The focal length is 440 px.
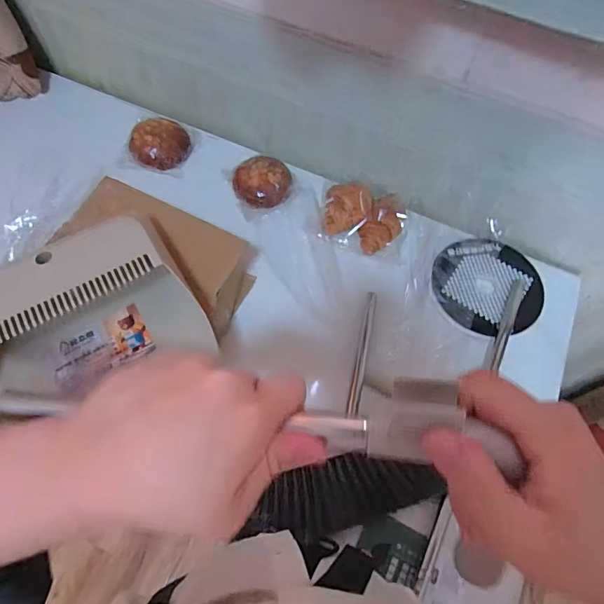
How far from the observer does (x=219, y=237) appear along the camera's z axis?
25.19 inches

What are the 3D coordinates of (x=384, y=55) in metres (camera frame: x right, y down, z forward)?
(0.115, -0.345, 0.613)

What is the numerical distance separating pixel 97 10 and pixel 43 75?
0.674 ft

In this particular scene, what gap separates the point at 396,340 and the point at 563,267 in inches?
13.38

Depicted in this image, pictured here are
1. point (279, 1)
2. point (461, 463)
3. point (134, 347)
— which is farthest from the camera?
point (279, 1)

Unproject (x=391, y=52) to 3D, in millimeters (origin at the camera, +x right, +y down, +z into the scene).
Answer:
(123, -344, 606)

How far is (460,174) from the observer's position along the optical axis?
68.5cm

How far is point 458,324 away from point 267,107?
485mm

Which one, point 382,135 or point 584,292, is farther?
point 584,292

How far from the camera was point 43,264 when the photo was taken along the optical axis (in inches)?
20.20

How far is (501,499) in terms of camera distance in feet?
0.606

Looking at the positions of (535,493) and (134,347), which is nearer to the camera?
(535,493)

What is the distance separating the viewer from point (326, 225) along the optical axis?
2.404 feet

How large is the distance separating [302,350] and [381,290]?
160 millimetres

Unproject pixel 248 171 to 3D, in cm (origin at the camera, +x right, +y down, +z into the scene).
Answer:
(-9.2, -22.4, 75.0)

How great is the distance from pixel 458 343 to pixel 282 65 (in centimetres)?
50.7

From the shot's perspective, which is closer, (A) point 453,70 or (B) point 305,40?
(A) point 453,70

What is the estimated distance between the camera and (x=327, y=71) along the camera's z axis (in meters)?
0.671

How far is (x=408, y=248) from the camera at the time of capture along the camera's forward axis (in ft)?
2.372

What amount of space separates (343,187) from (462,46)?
288 millimetres

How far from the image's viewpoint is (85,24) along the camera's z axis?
0.816 metres

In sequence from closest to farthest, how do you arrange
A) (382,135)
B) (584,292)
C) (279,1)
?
(279,1)
(382,135)
(584,292)

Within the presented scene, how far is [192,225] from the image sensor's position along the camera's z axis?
646 millimetres
